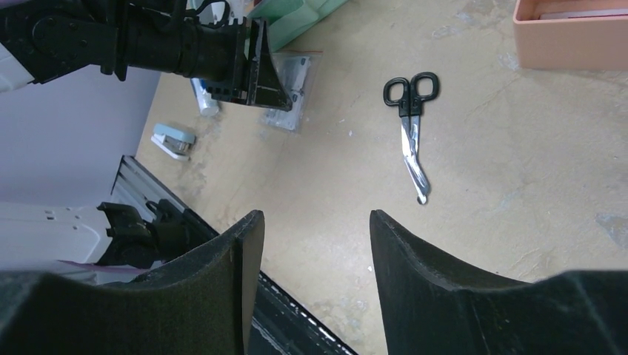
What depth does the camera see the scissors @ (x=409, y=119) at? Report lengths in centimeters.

35.9 centimeters

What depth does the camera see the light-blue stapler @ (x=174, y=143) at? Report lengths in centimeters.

57.8 centimeters

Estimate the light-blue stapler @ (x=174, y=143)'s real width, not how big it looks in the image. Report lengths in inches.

1.9 inches

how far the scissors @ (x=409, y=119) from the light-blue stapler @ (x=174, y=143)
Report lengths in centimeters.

42.4 centimeters

